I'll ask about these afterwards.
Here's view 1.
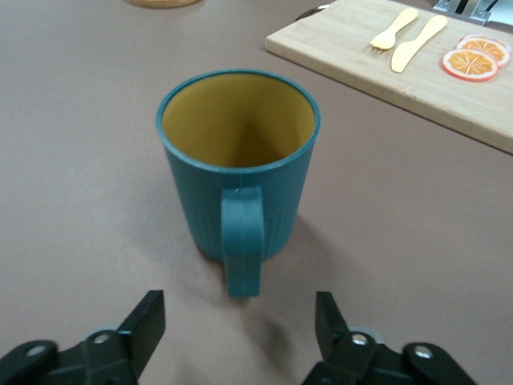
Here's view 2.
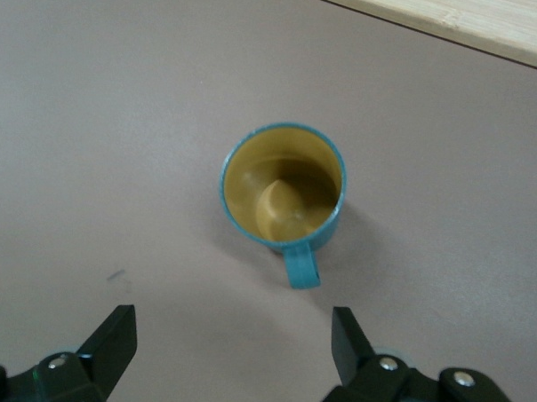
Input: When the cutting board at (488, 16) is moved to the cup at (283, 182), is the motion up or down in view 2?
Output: down
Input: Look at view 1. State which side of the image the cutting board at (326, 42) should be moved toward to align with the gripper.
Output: left
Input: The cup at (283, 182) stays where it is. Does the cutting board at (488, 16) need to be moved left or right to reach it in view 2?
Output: left
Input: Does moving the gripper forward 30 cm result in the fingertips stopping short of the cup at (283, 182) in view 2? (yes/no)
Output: no
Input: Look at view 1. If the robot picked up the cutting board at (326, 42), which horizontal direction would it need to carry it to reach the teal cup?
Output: left
